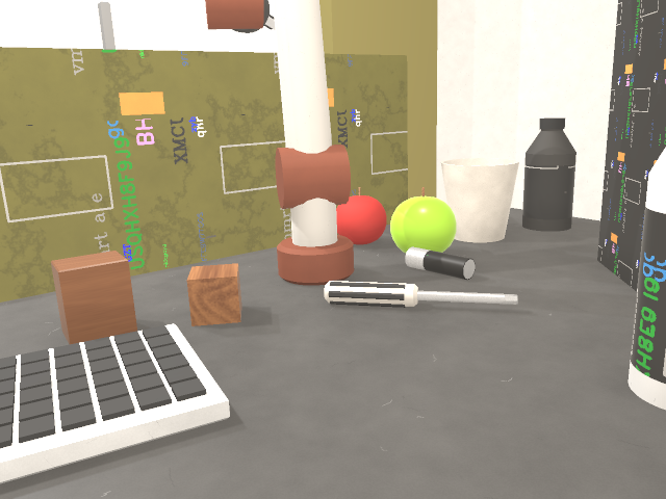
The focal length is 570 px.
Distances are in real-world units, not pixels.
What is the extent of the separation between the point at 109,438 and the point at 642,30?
497 millimetres

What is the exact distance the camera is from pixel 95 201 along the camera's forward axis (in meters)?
0.75

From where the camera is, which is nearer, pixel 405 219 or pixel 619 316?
pixel 619 316

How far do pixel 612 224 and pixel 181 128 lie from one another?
1.858 ft

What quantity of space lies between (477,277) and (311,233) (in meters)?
0.17

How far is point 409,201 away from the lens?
61.0 centimetres

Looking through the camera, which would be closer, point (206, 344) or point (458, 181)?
point (206, 344)

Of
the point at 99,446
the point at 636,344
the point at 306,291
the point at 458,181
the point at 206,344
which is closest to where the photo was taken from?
the point at 99,446

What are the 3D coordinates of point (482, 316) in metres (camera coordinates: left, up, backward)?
(-0.118, -0.053, -0.449)

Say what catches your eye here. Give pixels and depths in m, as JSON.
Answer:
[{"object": "bottle", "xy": [549, 179], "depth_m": 0.704}, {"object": "screwdriver", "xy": [401, 294], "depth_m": 0.466}, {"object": "block", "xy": [214, 294], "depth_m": 0.449}]

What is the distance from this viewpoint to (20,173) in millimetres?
697

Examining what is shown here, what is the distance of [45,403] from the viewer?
30.6 cm

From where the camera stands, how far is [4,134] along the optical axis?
68.0 centimetres

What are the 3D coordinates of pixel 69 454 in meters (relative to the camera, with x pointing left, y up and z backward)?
(0.129, -0.100, -0.278)

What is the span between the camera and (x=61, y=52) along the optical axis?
700 millimetres

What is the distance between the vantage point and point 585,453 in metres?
0.27

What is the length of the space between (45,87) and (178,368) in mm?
515

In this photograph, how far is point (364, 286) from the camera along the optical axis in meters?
0.48
